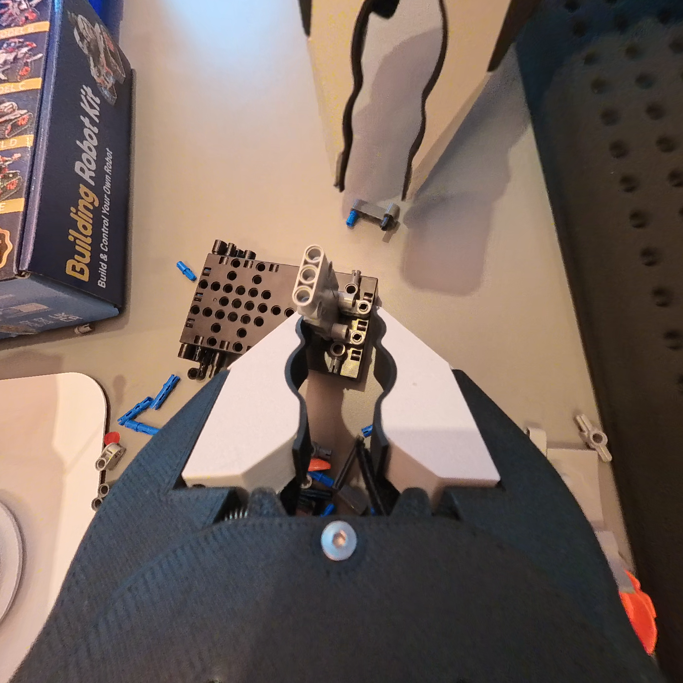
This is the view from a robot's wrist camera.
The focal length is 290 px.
Query: How far is point <250, 396> from where the picture was taken? Reply in plain English.
Result: It's roughly 8.4 centimetres from the lens.
Query: At what distance from the camera does point <72, 408> appear? Reply in plain English.
Result: Depth: 18.6 centimetres.
Query: How far does point <21, 321> sit from point <250, 396>? Reply in plain English.
Result: That's roughly 20.5 centimetres.
Query: what's the real distance point <72, 408> to point <15, 503>
Reply in plain English.
Result: The distance is about 6.3 centimetres.
